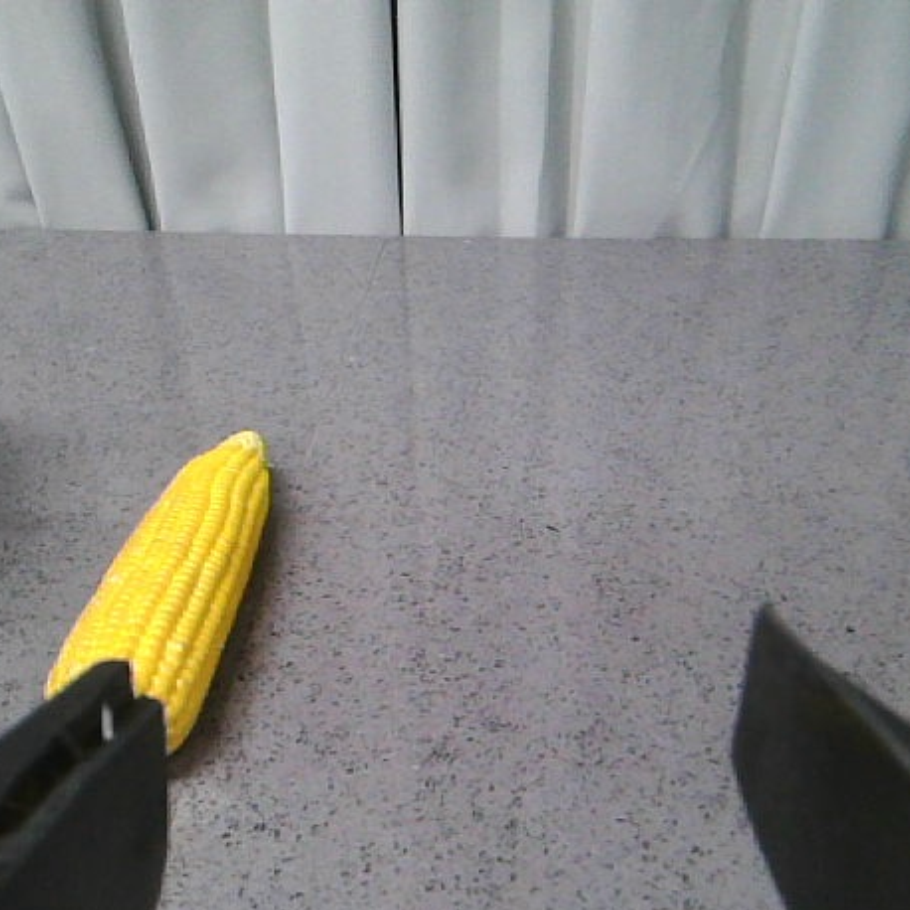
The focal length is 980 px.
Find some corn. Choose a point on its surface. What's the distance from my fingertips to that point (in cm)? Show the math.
Where the fingertips would meet: pixel (450, 722), depth ≈ 11.7 cm
Corn: pixel (159, 614), depth ≈ 33.3 cm
Ahead = object depth − fingertip depth = 33.3 − 11.7 = 21.6 cm
Right of the fingertips ≈ -9.3 cm
Down from the fingertips ≈ 2.3 cm
Total distance = √(ahead² + right² + down²) = √(21.6² + (-9.3)² + 2.3²) = 23.6 cm
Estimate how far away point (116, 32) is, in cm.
70.5
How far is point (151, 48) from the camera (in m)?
0.69
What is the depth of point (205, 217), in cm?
76.2
